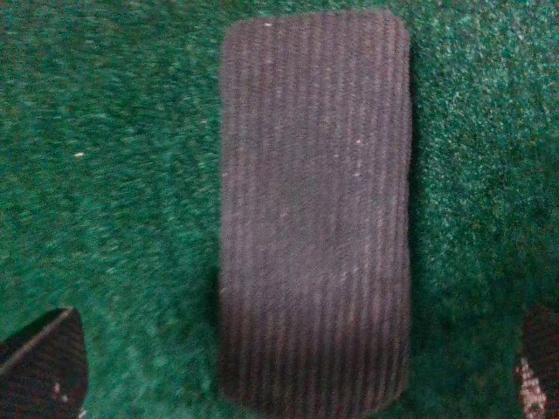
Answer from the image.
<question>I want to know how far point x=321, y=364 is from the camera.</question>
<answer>154 millimeters.</answer>
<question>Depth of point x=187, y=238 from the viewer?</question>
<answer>178 millimeters.</answer>
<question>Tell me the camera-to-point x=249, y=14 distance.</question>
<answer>172 millimeters.</answer>
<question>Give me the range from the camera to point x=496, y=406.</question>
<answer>180 millimeters.</answer>
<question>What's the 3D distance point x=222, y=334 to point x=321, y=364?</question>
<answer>30 millimeters.</answer>
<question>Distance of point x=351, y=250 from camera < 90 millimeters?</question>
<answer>No.</answer>
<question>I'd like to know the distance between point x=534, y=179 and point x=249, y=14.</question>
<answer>107 millimeters.</answer>
